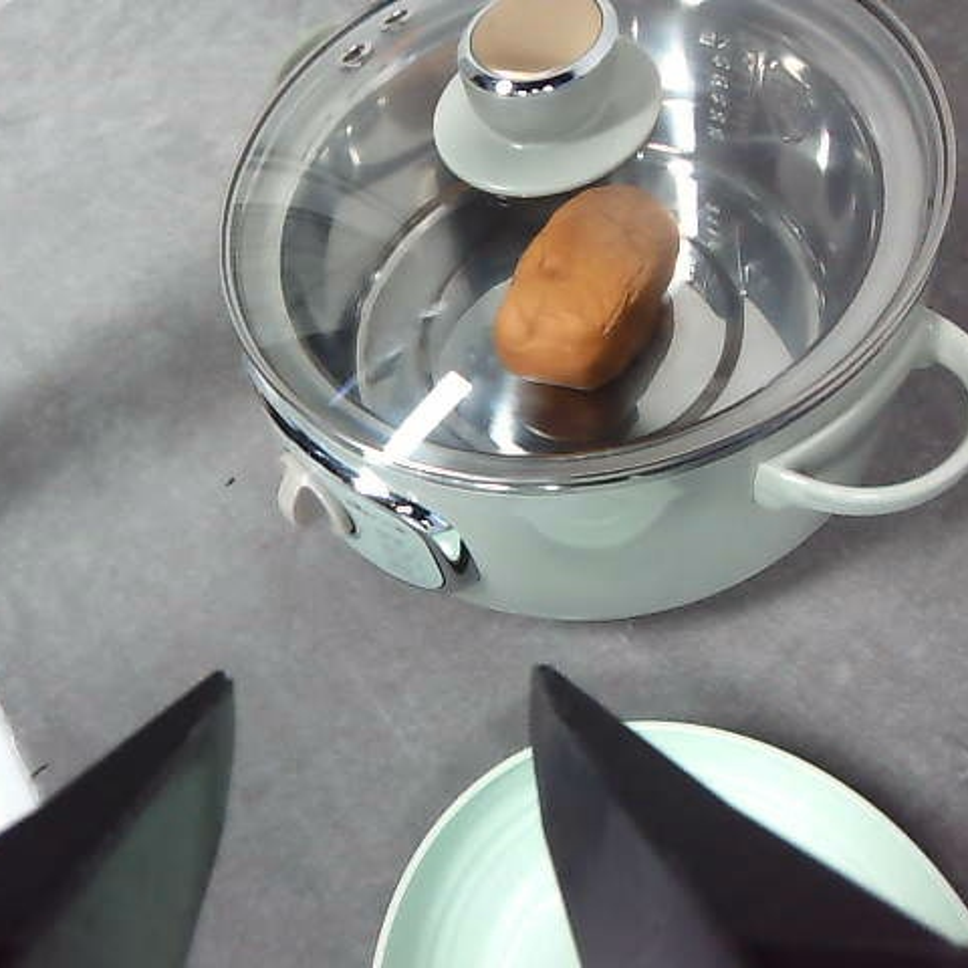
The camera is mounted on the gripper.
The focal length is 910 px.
The span of the orange-brown potato near x=589, y=285 from edge to edge is two inches.
The span of the orange-brown potato near x=589, y=285 along its longest direction is three inches.
The actual distance between the green plate near x=854, y=837 and the orange-brown potato near x=589, y=285 is close to eight inches.
Measured from the camera, the closer of the steamer near x=606, y=533 and the orange-brown potato near x=589, y=285 is the steamer.
The distance from the camera to the green plate near x=854, y=837 is twelve inches.
